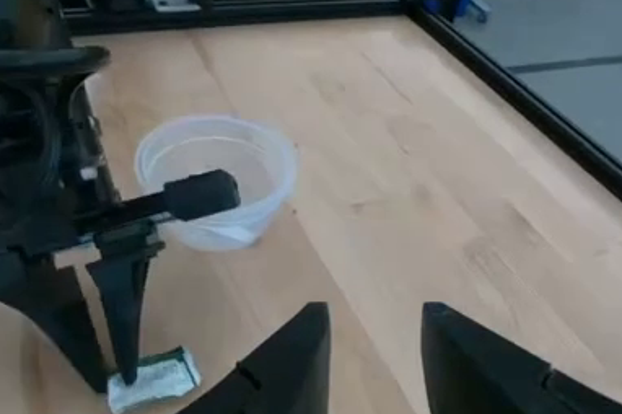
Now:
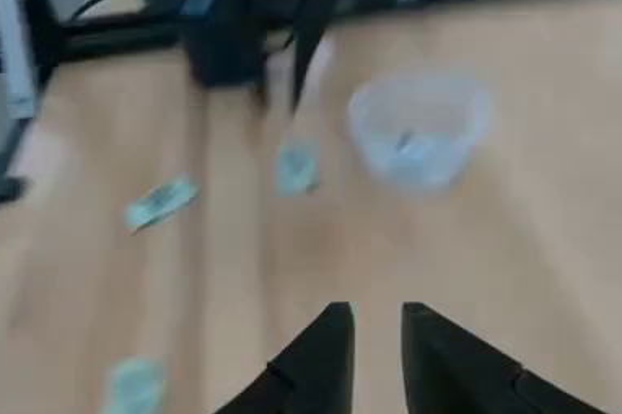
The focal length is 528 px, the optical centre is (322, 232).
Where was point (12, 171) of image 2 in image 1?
out of view
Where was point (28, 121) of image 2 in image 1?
out of view
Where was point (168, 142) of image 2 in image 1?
out of view
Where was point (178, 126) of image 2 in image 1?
out of view
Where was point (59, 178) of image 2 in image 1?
out of view
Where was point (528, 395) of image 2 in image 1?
on the gripper
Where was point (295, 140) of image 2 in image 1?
hidden
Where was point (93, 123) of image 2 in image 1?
out of view
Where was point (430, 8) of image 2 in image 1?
[208, 25]
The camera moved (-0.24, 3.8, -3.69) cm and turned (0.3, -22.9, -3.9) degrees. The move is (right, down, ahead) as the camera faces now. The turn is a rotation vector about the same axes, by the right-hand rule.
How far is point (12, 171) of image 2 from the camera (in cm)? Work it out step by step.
Same point in image 1: out of view, so can't triangulate
Depth ≈ 47.2 cm
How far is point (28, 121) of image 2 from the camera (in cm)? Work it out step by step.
Same point in image 1: out of view, so can't triangulate
Depth ≈ 53.0 cm
